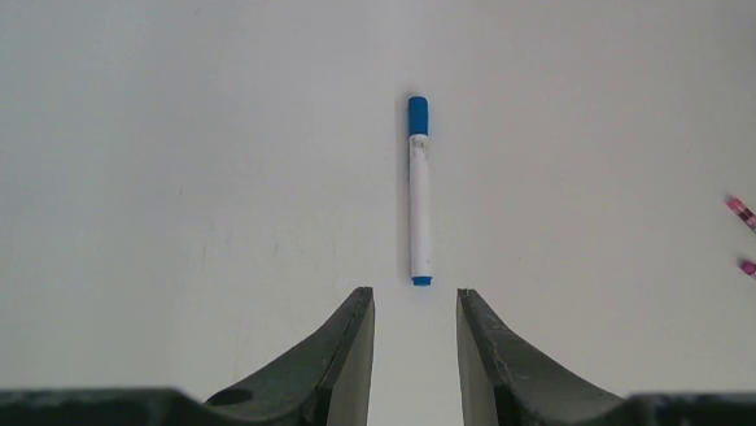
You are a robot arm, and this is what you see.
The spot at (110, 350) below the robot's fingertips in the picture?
Yes.

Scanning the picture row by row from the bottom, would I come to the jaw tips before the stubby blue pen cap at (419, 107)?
Yes.

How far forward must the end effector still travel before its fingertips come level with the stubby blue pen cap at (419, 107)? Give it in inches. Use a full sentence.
Along where the gripper points, the separation between its tips and the stubby blue pen cap at (419, 107) is 9.5 in.

